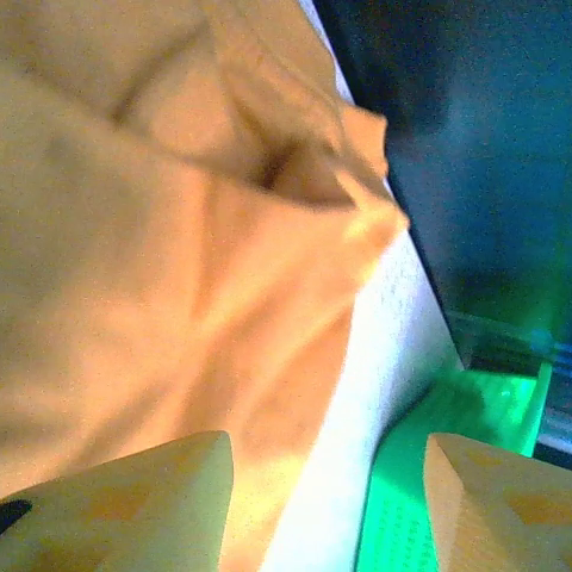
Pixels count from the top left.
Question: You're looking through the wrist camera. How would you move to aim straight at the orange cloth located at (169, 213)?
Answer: 4.6 cm to the left / 3.1 cm up

